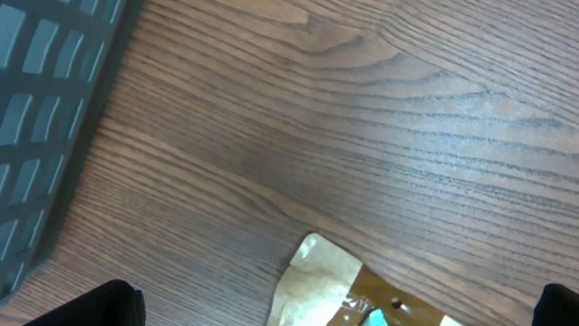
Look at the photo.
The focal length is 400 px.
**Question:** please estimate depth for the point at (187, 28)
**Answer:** That's 11 in.

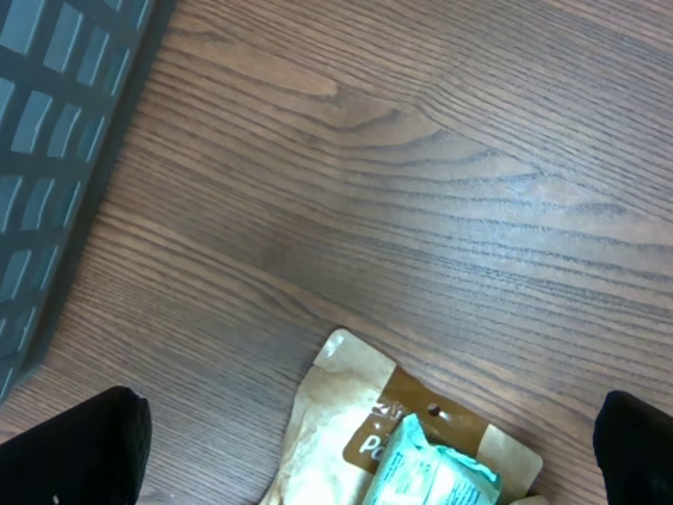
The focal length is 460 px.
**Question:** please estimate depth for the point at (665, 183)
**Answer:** That's 10 in.

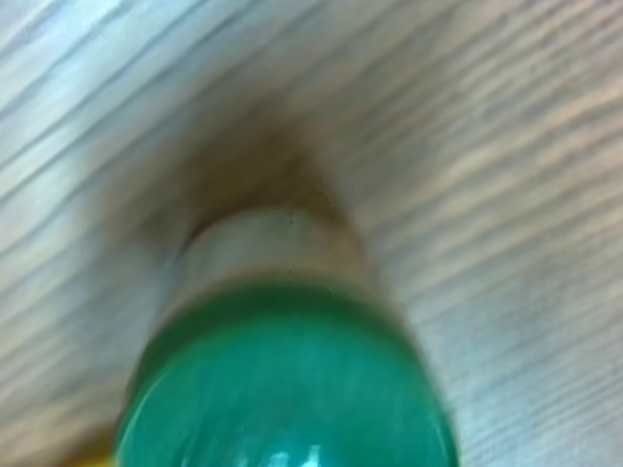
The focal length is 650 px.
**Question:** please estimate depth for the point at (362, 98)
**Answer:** That's 7 in.

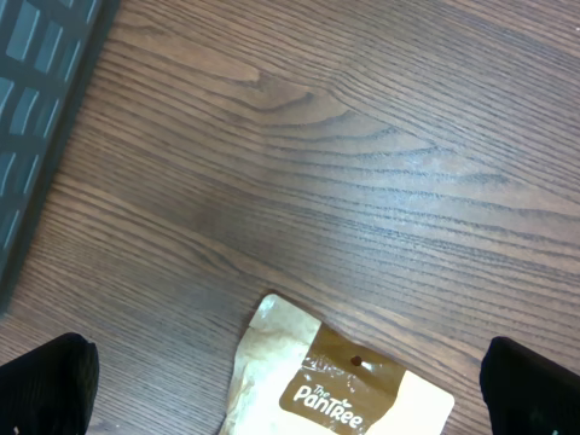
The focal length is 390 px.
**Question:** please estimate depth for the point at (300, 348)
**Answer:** That's 10 in.

